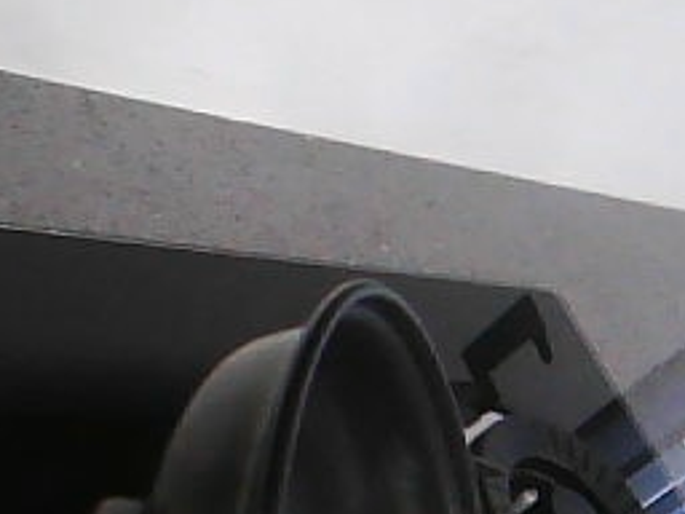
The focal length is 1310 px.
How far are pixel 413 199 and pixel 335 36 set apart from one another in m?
0.133

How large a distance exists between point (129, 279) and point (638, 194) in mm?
498

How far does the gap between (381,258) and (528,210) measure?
18.5 cm

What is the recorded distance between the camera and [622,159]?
0.915 meters

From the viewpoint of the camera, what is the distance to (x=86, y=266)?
0.563 meters

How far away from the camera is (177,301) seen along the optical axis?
0.586 m

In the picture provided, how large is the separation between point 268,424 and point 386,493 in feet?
0.289

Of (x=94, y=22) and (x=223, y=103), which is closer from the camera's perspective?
(x=94, y=22)

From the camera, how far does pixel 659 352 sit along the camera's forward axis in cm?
84.7

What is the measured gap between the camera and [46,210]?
57.4 centimetres

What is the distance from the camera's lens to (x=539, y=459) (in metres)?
0.611

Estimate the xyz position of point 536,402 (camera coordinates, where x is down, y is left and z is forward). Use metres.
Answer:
(0.079, -0.104, 0.711)

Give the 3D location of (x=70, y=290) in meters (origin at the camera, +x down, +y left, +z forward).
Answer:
(0.014, 0.114, 0.545)

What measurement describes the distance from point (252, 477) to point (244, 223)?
508 mm

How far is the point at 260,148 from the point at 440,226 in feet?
0.419

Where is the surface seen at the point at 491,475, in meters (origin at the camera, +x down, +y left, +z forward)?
(0.096, -0.065, 0.577)

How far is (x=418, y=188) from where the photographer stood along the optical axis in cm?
80.1

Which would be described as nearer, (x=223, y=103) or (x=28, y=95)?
(x=28, y=95)

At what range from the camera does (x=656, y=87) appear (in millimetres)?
853

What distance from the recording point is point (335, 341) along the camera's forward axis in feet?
0.810
